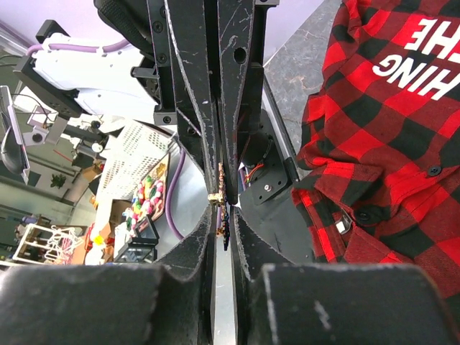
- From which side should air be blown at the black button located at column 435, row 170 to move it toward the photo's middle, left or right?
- Right.
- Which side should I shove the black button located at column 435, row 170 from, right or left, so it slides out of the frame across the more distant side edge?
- Right.
